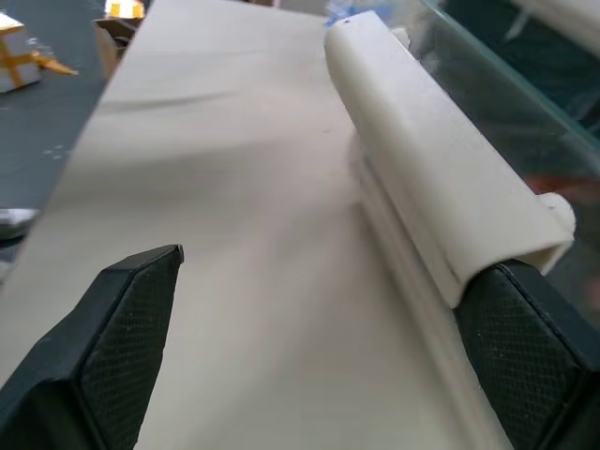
Between point <159, 237> and point <156, 113>, the one closer to the camera is point <159, 237>.
The distance from the camera to point <481, 379> comes out to 7.9 cm.
The Euclidean distance from point <438, 212> to point <159, 237> measures 18.8 cm.
The picture puts point <438, 212> at a depth of 9.3 cm.
Comparing how far point <474, 315> and point <142, 108> are from the camera, the nearer is point <474, 315>.
